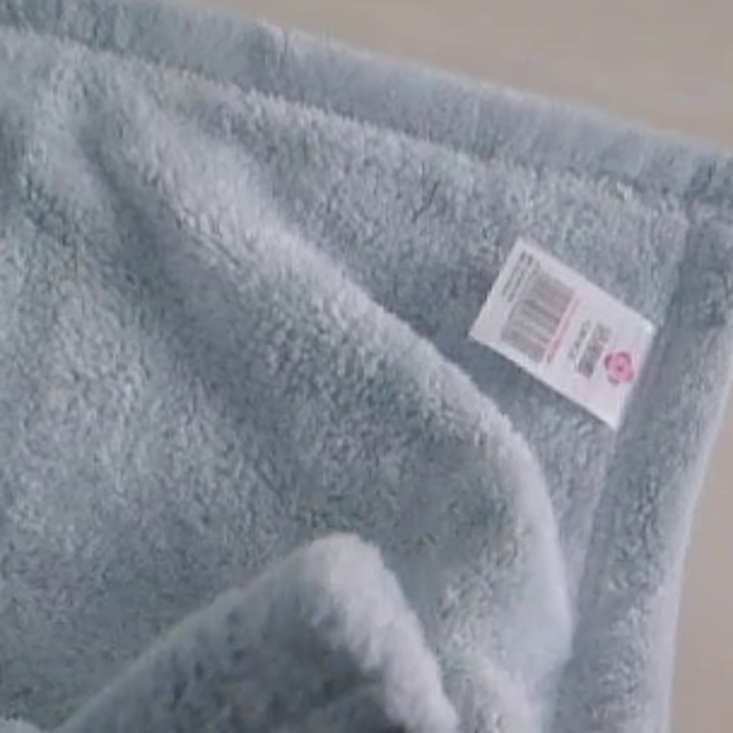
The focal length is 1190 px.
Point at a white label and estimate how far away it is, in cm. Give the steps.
Position in the image: (563, 333)
Endpoints: (493, 285), (637, 379)
Size in pixels = √((637 − 493)² + (379 − 285)²) = 172 px
Actual size ≈ 4.6 cm
Depth = focal length × actual size / size in pixels = 1190 × 4.6 / 172 = 31.8 cm
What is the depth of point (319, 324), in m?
0.30
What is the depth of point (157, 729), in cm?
13.2
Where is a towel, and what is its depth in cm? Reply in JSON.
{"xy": [30, 423], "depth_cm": 29.9}
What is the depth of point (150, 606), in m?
0.29
